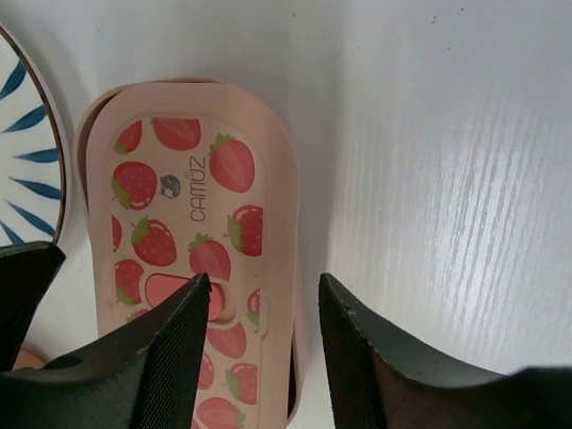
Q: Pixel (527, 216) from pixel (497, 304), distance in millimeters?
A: 48 mm
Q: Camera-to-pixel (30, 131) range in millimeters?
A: 236 mm
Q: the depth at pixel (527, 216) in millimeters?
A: 202 mm
